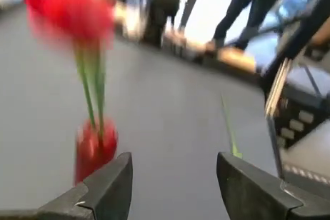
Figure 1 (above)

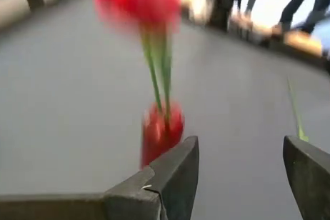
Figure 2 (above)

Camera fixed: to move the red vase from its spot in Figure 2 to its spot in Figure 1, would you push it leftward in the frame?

Yes

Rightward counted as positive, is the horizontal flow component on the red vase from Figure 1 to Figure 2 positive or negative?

Positive

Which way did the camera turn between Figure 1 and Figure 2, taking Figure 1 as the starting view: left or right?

Left

